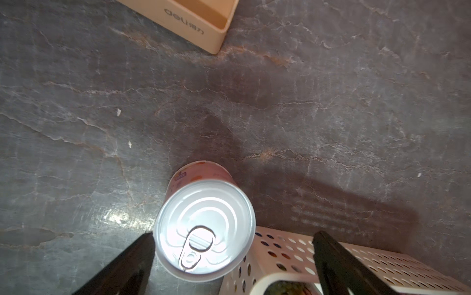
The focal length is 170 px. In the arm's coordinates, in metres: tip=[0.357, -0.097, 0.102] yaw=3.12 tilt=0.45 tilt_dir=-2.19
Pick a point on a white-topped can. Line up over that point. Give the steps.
White-topped can: pixel (205, 222)
Spot straight below the gripper: (223, 213)
Error right in the picture ≈ -0.013 m
Error up in the picture ≈ -0.005 m
Picture right, in the arm's axes = (cos(yaw), sin(yaw)) = (cos(3.12), sin(3.12)) = (-1.000, 0.022)
Picture up, in the arm's axes = (-sin(yaw), cos(yaw)) = (-0.022, -1.000)
Move = error right × picture right + error up × picture up = -0.013 × (-1.000, 0.022) + (-0.005) × (-0.022, -1.000) = (0.013, 0.005) m
Target = tip + move = (0.357, -0.097) + (0.013, 0.005) = (0.370, -0.092) m
Distance to move = √(0.013² + 0.005²) = 0.014 m
Already lined up (within 0.02 m)? 0.014 < 0.02, so yes
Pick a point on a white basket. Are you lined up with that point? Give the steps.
White basket: pixel (408, 275)
Spot straight below the gripper: (223, 213)
Error right in the picture ≈ 0.216 m
Error up in the picture ≈ -0.099 m
Picture right, in the arm's axes = (cos(yaw), sin(yaw)) = (cos(3.12), sin(3.12)) = (-1.000, 0.022)
Picture up, in the arm's axes = (-sin(yaw), cos(yaw)) = (-0.022, -1.000)
Move = error right × picture right + error up × picture up = 0.216 × (-1.000, 0.022) + (-0.099) × (-0.022, -1.000) = (-0.214, 0.104) m
Target = tip + move = (0.357, -0.097) + (-0.214, 0.104) = (0.143, 0.007) m
Distance to move = √((-0.214)² + 0.104²) = 0.238 m
Lined up (within 0.02 m)? 0.238 ≥ 0.02, so no
